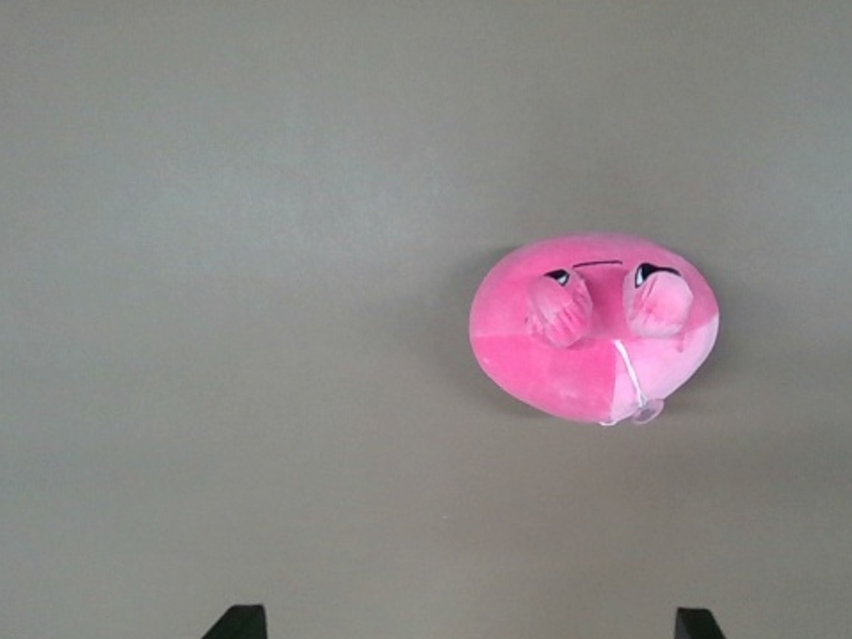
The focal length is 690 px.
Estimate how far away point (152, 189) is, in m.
0.611
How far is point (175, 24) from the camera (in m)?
0.586
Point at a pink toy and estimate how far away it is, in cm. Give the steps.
Location: (596, 326)
Edge pixels: (468, 330), (717, 330)
Size in the image = 717 − 468 = 249 px
True size ≈ 18.5 cm
Distance from the camera = focal length × true size ÷ size in the image = 690 × 18.5 ÷ 249 = 51.3 cm
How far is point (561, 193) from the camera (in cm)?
59.6
